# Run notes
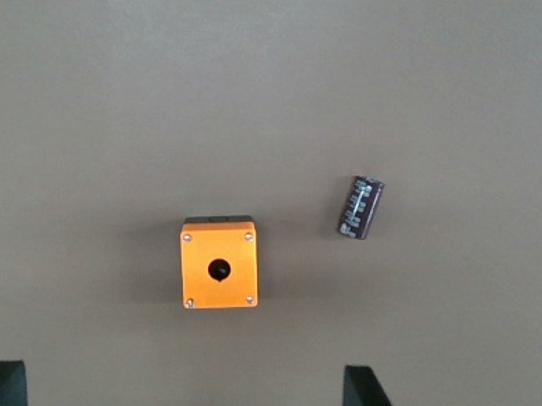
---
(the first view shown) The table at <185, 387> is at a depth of 60.8 centimetres.
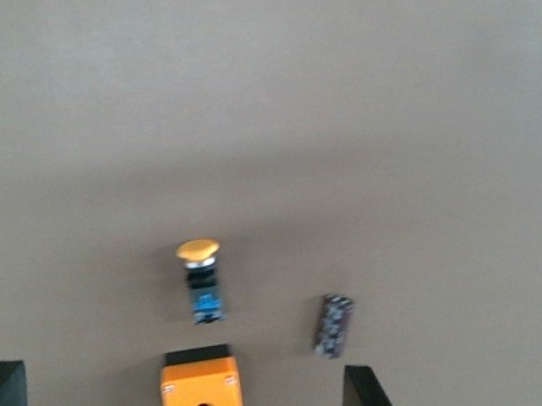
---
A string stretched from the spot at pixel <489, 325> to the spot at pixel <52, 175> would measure 50.7 centimetres.
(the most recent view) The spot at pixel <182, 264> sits 56.4 centimetres from the camera.
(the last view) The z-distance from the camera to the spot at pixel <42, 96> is 50.6 centimetres.
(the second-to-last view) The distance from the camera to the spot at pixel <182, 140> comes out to 55.3 centimetres.
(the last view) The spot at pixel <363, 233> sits 59.1 centimetres from the camera.
